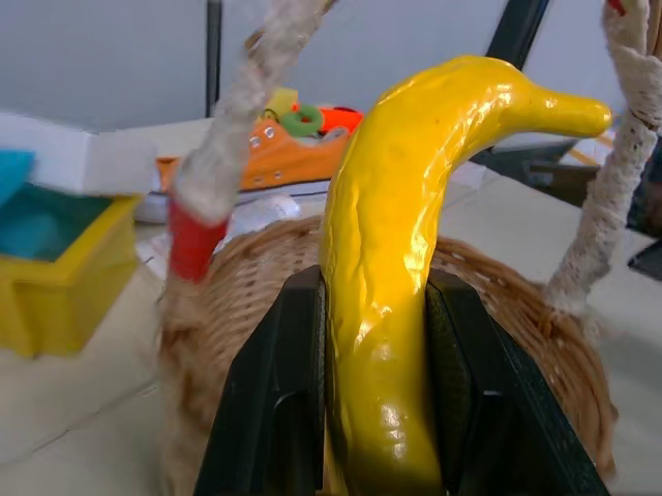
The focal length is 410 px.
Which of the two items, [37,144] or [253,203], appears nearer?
[37,144]

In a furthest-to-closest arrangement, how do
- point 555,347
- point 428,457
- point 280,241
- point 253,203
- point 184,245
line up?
point 253,203
point 280,241
point 555,347
point 184,245
point 428,457

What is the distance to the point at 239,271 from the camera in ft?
0.739

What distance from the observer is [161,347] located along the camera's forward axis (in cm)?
15.0

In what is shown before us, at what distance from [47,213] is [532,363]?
0.271 metres

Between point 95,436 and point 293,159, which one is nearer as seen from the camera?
point 95,436

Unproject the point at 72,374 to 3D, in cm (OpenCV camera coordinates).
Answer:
(-15.8, 7.6, 24.4)

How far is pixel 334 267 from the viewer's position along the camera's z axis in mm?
82

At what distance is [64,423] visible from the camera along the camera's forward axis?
0.718 feet

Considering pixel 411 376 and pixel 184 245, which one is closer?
pixel 411 376

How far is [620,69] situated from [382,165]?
121 mm

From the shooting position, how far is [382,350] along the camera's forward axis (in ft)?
0.242

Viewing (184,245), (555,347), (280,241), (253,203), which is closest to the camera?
(184,245)

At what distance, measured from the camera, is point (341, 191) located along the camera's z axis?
0.295ft

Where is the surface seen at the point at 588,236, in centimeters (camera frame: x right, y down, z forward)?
(12.1, -0.7, 19.0)

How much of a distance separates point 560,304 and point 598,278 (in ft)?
0.072

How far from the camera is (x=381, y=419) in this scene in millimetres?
70

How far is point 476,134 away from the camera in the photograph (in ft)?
0.341

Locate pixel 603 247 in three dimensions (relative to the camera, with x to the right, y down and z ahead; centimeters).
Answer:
(12.5, -0.1, 18.6)

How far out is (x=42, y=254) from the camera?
0.226 m

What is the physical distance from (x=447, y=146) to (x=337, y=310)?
0.049 meters

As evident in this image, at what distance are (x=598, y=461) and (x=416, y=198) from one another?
0.414 feet
